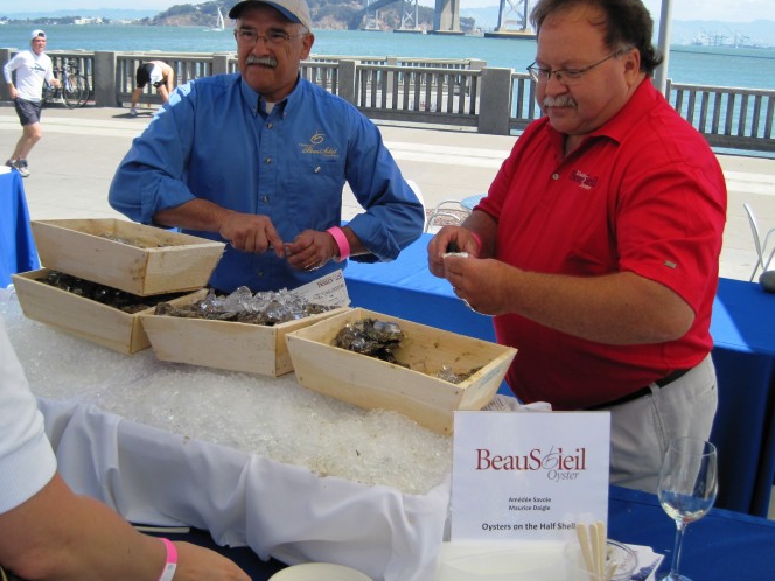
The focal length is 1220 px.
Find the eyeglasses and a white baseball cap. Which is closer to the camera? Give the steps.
Eyeglasses: pixel (565, 72), depth ~ 227.2 cm
White baseball cap: pixel (277, 1), depth ~ 274.3 cm
Comparison: 227.2 < 274.3
Closer to the camera: eyeglasses
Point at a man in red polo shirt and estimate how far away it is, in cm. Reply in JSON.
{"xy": [600, 236], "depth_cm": 224.5}
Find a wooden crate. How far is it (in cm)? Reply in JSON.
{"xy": [398, 378], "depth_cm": 202.0}
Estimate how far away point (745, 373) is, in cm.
302.6
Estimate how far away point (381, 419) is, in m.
2.05
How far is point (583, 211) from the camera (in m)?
2.28
